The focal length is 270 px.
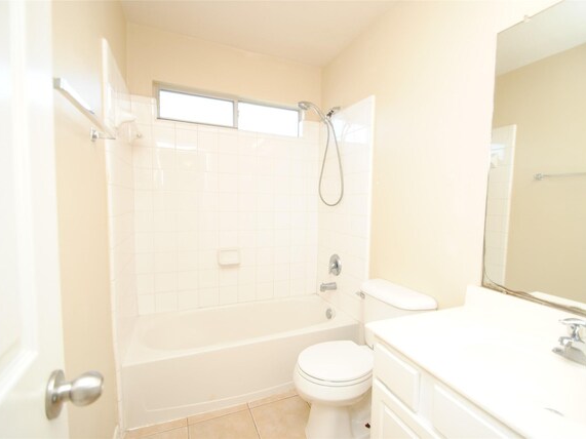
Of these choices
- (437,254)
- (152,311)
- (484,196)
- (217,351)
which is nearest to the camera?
(484,196)

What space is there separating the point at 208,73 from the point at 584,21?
2166mm

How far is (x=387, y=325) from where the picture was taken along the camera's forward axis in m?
1.06

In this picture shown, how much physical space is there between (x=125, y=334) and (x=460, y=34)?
244cm

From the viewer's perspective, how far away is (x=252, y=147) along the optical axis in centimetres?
238

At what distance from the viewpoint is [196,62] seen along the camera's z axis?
2164 millimetres

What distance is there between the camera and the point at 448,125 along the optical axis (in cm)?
132

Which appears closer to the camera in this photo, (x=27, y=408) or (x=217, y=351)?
(x=27, y=408)

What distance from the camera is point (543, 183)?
100 cm

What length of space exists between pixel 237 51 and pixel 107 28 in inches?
40.2

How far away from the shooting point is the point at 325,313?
7.84ft

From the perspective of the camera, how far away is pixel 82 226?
1.07 meters

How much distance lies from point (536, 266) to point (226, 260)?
2.00 meters

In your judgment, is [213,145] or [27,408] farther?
[213,145]

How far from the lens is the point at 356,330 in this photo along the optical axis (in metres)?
1.99

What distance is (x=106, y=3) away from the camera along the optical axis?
56.5 inches

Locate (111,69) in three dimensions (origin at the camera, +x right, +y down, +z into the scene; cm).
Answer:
(-95, -78, 147)

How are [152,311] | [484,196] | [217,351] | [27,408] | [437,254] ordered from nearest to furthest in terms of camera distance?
[27,408] → [484,196] → [437,254] → [217,351] → [152,311]

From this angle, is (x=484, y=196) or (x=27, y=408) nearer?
(x=27, y=408)

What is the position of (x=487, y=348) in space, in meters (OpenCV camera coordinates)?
(0.70, 0.46, 0.96)

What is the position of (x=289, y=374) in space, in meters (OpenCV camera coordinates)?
(-0.02, 1.07, 1.89)

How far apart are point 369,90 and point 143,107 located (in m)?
1.65

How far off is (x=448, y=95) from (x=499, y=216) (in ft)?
2.08
